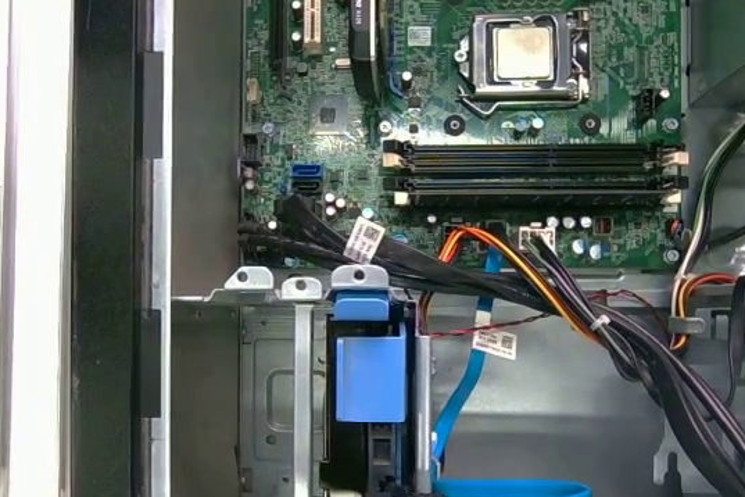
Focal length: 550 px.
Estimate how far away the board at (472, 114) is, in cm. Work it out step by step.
True size ≈ 24.7 cm
Endpoints: (243, 110), (680, 119)
Size in pixels = sqrt((680 - 243)^2 + (119 - 110)^2) = 437 px
Depth = focal length * true size / size in pixels = 550 * 24.7 / 437 = 31.1 cm
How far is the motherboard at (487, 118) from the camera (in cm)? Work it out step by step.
True size ≈ 24.8 cm
Endpoints: (243, 118), (681, 118)
Size in pixels = 681 - 243 = 438 px
Depth = focal length * true size / size in pixels = 550 * 24.8 / 438 = 31.1 cm
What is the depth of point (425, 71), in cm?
31.3
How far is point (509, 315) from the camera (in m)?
0.32
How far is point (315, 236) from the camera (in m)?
0.26
